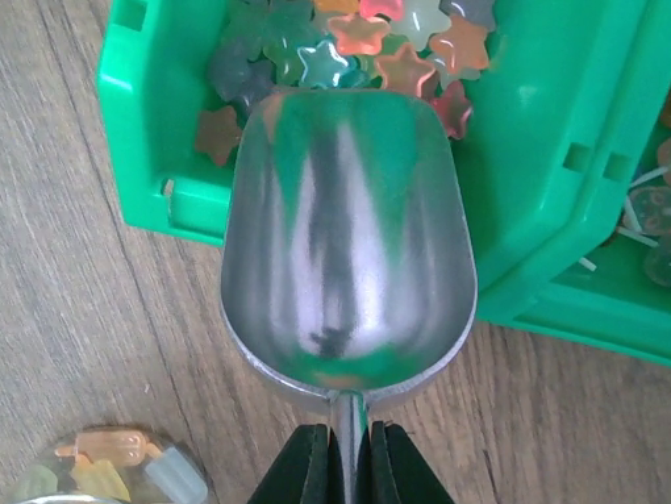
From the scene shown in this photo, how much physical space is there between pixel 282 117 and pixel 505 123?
0.244ft

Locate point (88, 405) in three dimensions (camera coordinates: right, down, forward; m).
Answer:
(-0.102, 0.064, 0.210)

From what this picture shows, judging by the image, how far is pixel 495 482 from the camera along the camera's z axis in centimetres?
23.8

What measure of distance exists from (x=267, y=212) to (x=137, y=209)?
0.194 ft

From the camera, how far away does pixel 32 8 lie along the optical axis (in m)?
0.183

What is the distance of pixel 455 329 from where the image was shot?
0.108 metres

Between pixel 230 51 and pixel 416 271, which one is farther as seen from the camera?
pixel 230 51

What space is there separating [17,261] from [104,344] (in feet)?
0.149

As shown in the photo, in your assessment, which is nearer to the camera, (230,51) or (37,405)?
(230,51)

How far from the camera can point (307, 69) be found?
0.178 m

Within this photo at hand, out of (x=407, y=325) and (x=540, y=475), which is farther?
(x=540, y=475)

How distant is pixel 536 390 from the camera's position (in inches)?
9.12

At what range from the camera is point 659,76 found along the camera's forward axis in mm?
127

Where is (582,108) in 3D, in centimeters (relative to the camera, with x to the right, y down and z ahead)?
(6.2, -3.6, 12.9)

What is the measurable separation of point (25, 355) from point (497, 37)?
0.219 meters

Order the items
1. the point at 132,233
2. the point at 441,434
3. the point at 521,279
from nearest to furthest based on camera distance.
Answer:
the point at 521,279 → the point at 132,233 → the point at 441,434

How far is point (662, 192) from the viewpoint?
0.686ft

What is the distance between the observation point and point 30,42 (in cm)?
18.4

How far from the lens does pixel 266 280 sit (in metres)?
0.111

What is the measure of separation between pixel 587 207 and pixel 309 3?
112mm

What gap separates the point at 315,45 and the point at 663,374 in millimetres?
216

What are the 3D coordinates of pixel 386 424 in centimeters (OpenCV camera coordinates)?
(0.9, 3.0, 8.8)

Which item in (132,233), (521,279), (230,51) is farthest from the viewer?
(132,233)
